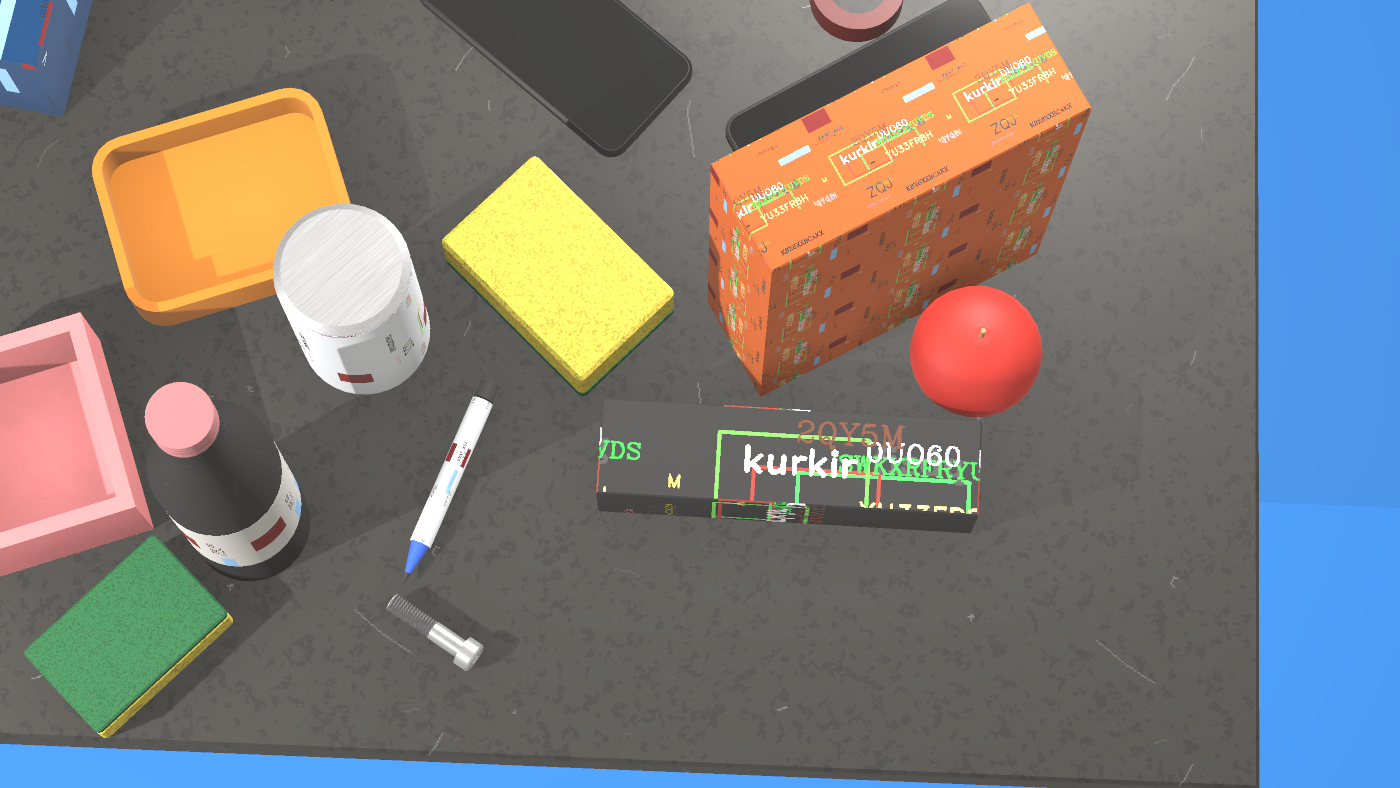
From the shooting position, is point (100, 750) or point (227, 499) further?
point (100, 750)

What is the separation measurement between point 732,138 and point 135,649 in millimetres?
401

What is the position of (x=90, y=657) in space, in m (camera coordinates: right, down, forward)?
(-0.300, 0.130, 1.538)

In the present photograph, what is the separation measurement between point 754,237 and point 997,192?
0.137 m

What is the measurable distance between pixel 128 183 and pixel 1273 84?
3.601 feet

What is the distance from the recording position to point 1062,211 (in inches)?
63.88

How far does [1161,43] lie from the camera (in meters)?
1.645

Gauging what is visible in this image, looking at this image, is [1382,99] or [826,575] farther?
[1382,99]

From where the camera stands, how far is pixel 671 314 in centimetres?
160.6

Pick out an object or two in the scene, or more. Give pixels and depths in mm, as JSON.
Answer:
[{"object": "box", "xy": [890, 198], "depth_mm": 1384}, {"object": "tray", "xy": [213, 201], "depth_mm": 1619}]

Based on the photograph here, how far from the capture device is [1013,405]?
1568mm

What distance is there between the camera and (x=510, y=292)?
157.4 centimetres

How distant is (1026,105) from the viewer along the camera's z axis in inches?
54.92

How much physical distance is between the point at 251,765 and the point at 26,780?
16.5 cm

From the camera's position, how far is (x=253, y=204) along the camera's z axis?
1.619 m

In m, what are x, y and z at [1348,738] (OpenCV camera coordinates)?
(0.477, 0.253, 2.297)

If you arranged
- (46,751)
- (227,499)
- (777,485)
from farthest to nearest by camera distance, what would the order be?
(46,751) → (777,485) → (227,499)

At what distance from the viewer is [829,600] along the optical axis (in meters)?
1.572
